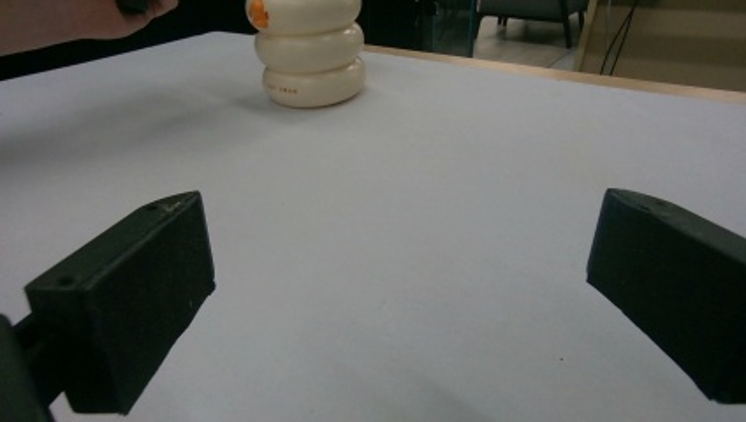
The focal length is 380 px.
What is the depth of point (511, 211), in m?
0.218
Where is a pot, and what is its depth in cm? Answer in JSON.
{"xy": [308, 53], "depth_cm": 32.8}
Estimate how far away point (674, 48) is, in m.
1.180
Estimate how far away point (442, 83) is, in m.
0.401
